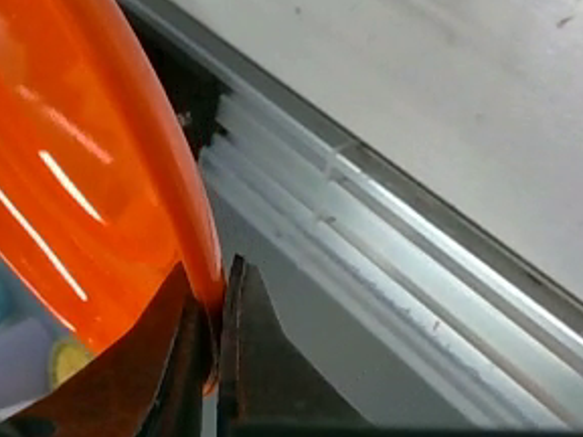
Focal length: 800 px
[request] Measure the straight-line distance from the spot at (509, 363) to the spot at (144, 209). In cm, please. Use a full sentence.
[reply] The actual distance between the spot at (509, 363) and the spot at (144, 209) is close to 29.2 cm.
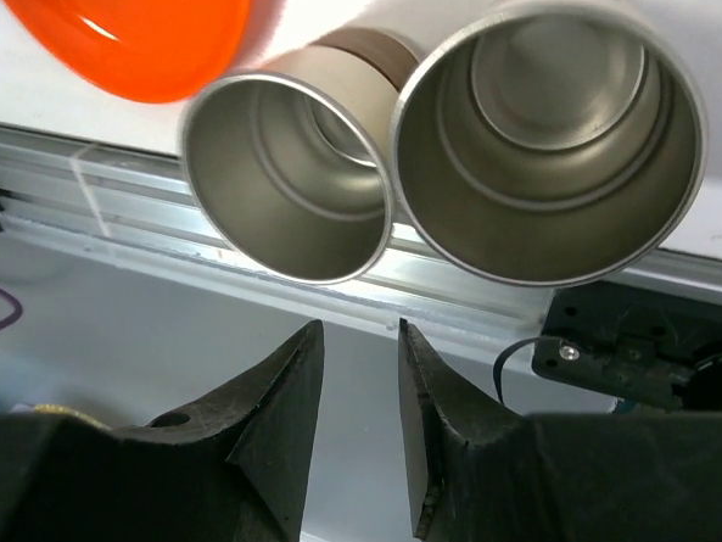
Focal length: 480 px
[request] Measure the straight-line distance from the spot at (555, 127) to the spot at (559, 46). In cm, please. Use a full sentence.
[reply] The actual distance between the spot at (555, 127) and the spot at (559, 46) is close to 3.1 cm.
